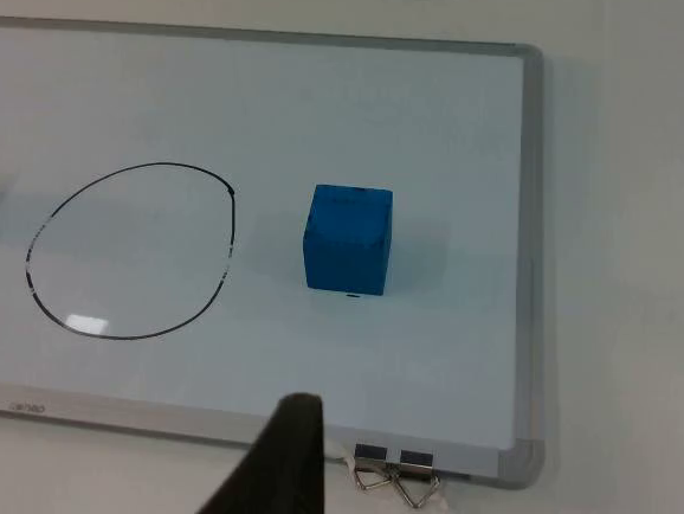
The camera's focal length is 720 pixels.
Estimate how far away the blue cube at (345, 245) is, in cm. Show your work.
Real size ≈ 6.8 cm
Endpoints: (342, 291), (351, 187)
Size in the image = sqrt((351 - 342)^2 + (291 - 187)^2) = 104 px
Distance from the camera = focal length * real size / size in the image = 720 * 6.8 / 104 = 47.1 cm
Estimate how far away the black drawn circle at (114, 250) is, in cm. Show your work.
Real size ≈ 14.4 cm
Endpoints: (27, 250), (232, 250)
Size in the image = 232 - 27 = 205 px
Distance from the camera = focal length * real size / size in the image = 720 * 14.4 / 205 = 50.6 cm
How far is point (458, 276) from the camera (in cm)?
47.8
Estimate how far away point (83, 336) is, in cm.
46.2
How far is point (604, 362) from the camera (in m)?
0.438
